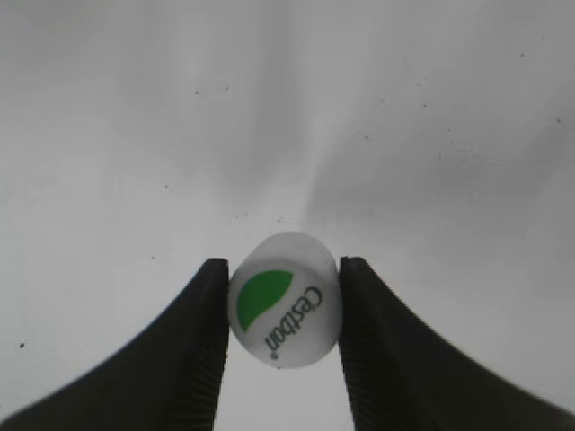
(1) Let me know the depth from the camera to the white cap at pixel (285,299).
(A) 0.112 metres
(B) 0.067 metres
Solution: (A) 0.112 metres
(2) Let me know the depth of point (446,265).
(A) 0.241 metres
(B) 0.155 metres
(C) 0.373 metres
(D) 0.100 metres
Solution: (B) 0.155 metres
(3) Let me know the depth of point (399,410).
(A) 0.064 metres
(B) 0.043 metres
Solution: (A) 0.064 metres
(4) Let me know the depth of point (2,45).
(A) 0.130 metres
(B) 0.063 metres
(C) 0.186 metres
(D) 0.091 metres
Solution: (A) 0.130 metres
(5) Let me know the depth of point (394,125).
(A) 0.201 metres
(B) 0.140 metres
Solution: (B) 0.140 metres
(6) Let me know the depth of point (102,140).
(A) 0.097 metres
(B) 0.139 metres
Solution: (B) 0.139 metres
